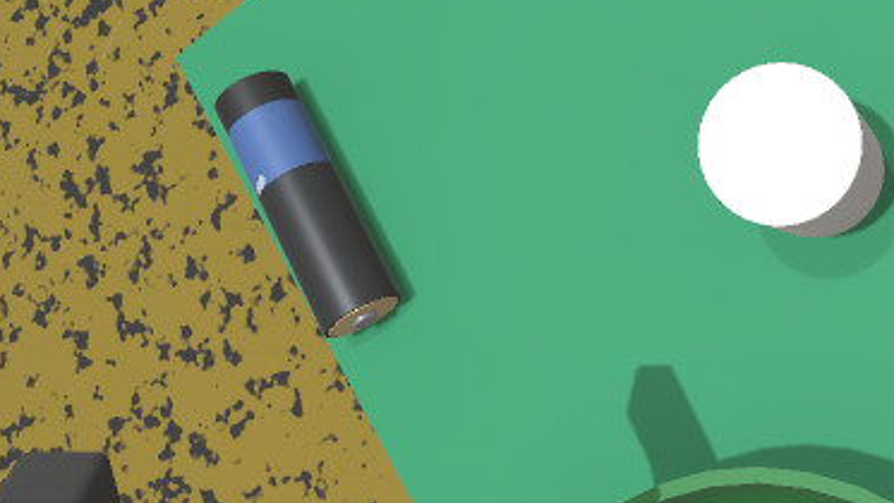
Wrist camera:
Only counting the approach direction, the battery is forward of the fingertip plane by 6.3 in.
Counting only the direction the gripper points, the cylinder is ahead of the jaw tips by 4.2 in.
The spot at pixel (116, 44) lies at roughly 13.4 in from the camera.
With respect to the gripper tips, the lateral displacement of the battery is 2.9 in to the left.
